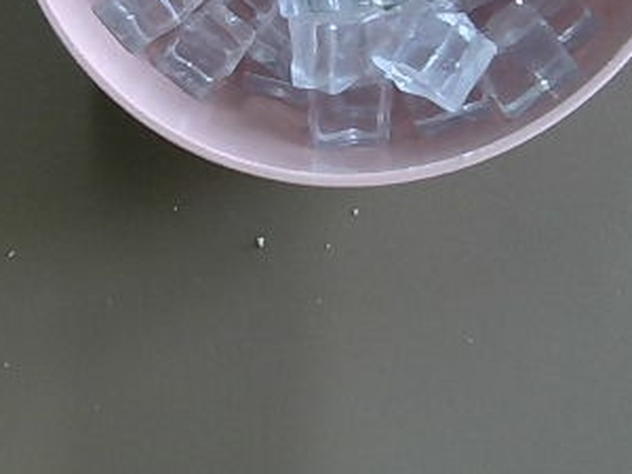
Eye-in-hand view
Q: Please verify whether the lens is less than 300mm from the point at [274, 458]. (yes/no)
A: No.
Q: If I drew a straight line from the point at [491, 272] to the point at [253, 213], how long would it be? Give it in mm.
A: That's roughly 89mm.
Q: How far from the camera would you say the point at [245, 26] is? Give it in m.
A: Close to 0.306m.
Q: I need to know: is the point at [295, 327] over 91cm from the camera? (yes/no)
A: No.
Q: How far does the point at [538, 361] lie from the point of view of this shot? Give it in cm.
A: About 35.8cm from the camera.
